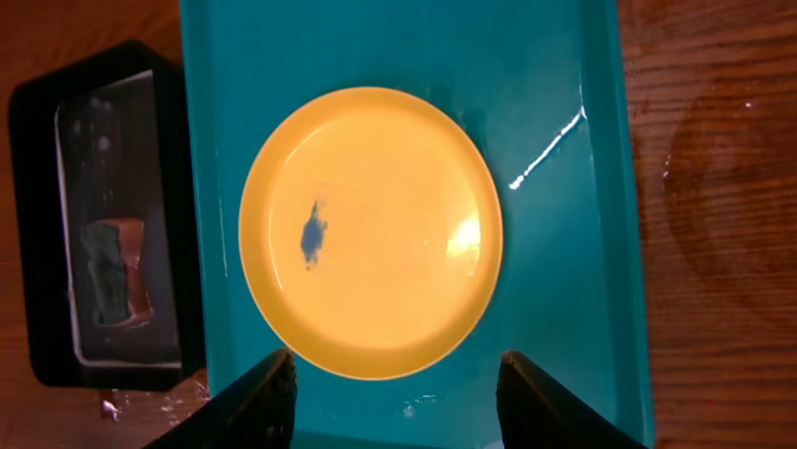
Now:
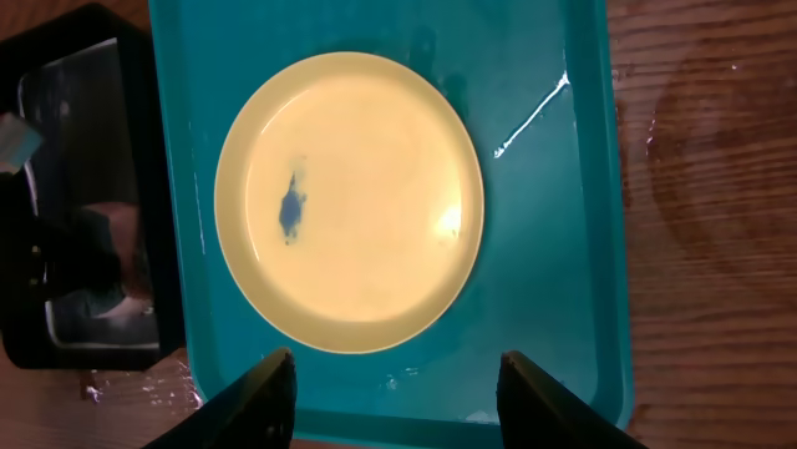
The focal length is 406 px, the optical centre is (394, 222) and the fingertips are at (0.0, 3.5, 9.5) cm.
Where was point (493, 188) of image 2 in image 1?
[511, 218]
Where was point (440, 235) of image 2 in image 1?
[459, 264]
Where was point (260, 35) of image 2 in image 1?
[286, 70]
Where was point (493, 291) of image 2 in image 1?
[511, 319]
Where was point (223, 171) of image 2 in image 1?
[248, 199]
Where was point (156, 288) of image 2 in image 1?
[179, 308]
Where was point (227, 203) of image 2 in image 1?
[250, 230]
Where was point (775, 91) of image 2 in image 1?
[789, 129]
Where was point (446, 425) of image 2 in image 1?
out of view
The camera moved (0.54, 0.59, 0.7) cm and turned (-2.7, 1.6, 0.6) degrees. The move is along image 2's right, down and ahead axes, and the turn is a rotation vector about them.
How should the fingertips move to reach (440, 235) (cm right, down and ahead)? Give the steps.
Match in image 1: (459, 264)
Lens distortion: small
Without the rotation = (459, 264) rotated by (2.7, -1.6, -0.6) degrees = (448, 244)
Parallax in y = 244 - 235 = 9 px, too small to triangulate
Depth ≈ 24.8 cm
Right of the camera = (x - centre x) * depth / focal length = (440 - 394) * 24.8 / 406 = 2.8 cm
Down from the camera = (y - centre y) * depth / focal length = (235 - 222) * 24.8 / 406 = 0.8 cm
From the fingertips = (right, down, depth) - fingertips = (2.8, 0.8, 24.8) - (0.0, 3.5, 9.5) = (2.8, -2.7, 15.3) cm
If I closed now, would that point be between the fingertips? no
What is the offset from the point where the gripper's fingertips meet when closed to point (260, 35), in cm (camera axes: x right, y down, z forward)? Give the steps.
Match in image 1: (286, 70)
Lens distortion: small
Without the rotation = (286, 70) rotated by (2.7, -1.6, -0.6) degrees = (270, 48)
Parallax in y = 48 - 35 = 13 px
Pixels from centre = 48 - 222 = -174 px
Depth = (focal length * move down - pixels from centre * move ahead) / parallax = (406 * 0.59 - (-174) * 0.7) / 13 = (239.54 - (-121.8)) / 13 = 361.34 / 13 = 27.8 cm
Right of the camera ≈ -9.3 cm
Down from the camera ≈ -13.0 cm
From the fingertips = (right, down, depth) - fingertips = (-9.3, -13.0, 27.8) - (0.0, 3.5, 9.5) = (-9.3, -16.5, 18.3) cm
If I closed now, would that point be between the fingertips? no
